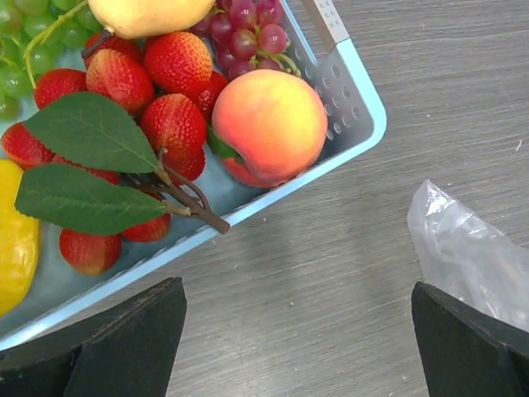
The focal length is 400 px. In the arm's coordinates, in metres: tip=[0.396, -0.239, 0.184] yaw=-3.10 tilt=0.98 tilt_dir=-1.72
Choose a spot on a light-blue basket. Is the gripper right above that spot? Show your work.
Light-blue basket: at (355, 119)
Going straight down, the gripper lands at: (242, 277)
Error right in the picture ~ 0.062 m
Error up in the picture ~ 0.106 m
Picture right, in the arm's axes = (cos(yaw), sin(yaw)) = (cos(-3.10), sin(-3.10)) = (-0.999, -0.042)
Picture up, in the arm's axes = (-sin(yaw), cos(yaw)) = (0.042, -0.999)
Move = error right * picture right + error up * picture up = 0.062 * (-0.999, -0.042) + 0.106 * (0.042, -0.999) = (-0.057, -0.108) m
Goal = tip + move = (0.396, -0.239) + (-0.057, -0.108) = (0.339, -0.347) m
Distance to move = sqrt((-0.057)**2 + (-0.108)**2) = 0.122 m
Lined up (within 0.02 m)? 0.122 >= 0.02, so no
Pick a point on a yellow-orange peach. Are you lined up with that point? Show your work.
Yellow-orange peach: at (270, 126)
Going straight down, the gripper lands at: (242, 277)
Error right in the picture ~ 0.005 m
Error up in the picture ~ 0.092 m
Picture right, in the arm's axes = (cos(yaw), sin(yaw)) = (cos(-3.10), sin(-3.10)) = (-0.999, -0.042)
Picture up, in the arm's axes = (-sin(yaw), cos(yaw)) = (0.042, -0.999)
Move = error right * picture right + error up * picture up = 0.005 * (-0.999, -0.042) + 0.092 * (0.042, -0.999) = (-0.001, -0.092) m
Goal = tip + move = (0.396, -0.239) + (-0.001, -0.092) = (0.395, -0.331) m
Distance to move = sqrt((-0.001)**2 + (-0.092)**2) = 0.092 m
Lined up (within 0.02 m)? 0.092 >= 0.02, so no
